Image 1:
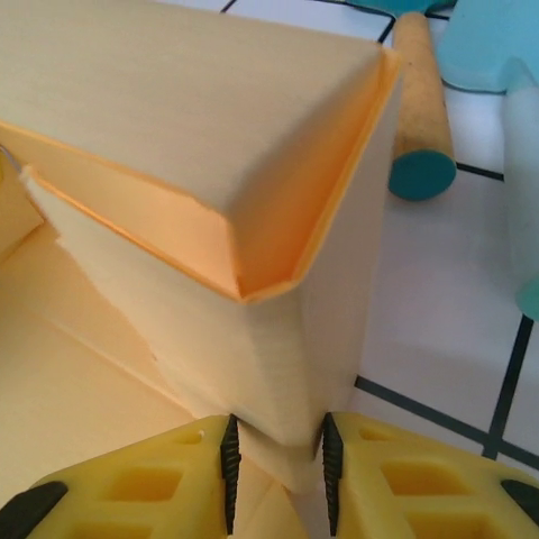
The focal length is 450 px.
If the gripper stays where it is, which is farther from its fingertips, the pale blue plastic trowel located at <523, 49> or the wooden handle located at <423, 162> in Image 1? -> the pale blue plastic trowel
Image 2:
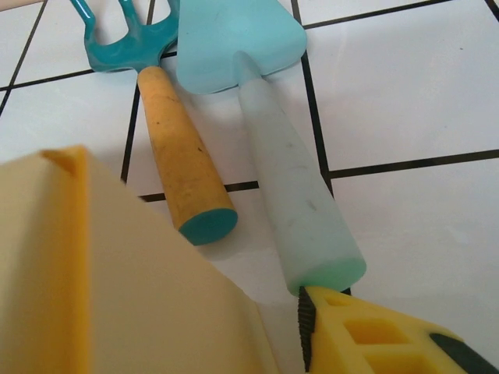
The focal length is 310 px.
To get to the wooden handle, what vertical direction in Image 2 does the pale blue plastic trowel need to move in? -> down
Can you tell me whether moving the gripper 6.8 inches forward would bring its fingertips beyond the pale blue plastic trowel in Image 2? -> yes
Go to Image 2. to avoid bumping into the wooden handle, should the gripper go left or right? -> right
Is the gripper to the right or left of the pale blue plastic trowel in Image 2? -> right
